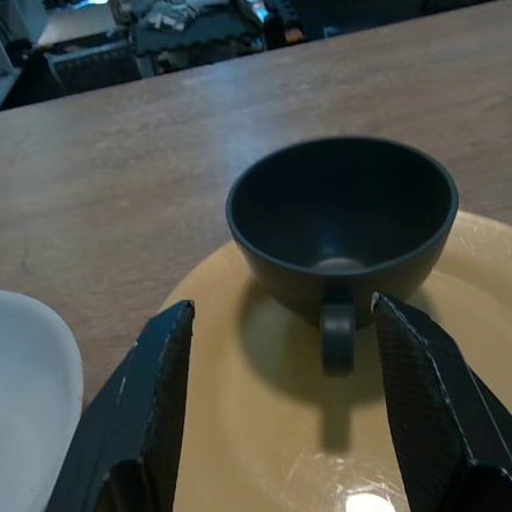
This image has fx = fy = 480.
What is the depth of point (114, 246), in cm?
33.7
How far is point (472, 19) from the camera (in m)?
0.541
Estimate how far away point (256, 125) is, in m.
0.440
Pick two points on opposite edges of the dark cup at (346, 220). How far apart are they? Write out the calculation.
Real span: about 10.0 cm
Endpoints: (254, 273), (443, 166)
Apparent span = sqrt((443 - 254)^2 + (273 - 166)^2) = 217 px
